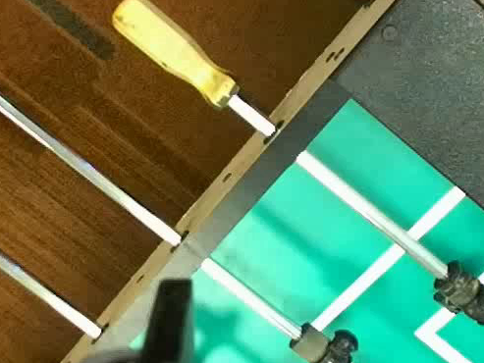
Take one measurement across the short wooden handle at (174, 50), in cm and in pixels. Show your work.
Real size ≈ 12.3 cm
Edges: (120, 4), (229, 98)
Size in pixels = sqrt((229 - 120)^2 + (98 - 4)^2) = 144 px
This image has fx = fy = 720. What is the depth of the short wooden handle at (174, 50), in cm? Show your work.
Distance from the camera = focal length * real size / size in pixels = 720 * 12.3 / 144 = 61.5 cm
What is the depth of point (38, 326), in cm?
184.2
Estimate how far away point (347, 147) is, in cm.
67.5
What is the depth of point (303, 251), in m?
0.763
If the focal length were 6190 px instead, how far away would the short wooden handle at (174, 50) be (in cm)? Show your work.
Distance from the camera = focal length * real size / size in pixels = 6190 * 12.3 / 144 = 528.7 cm
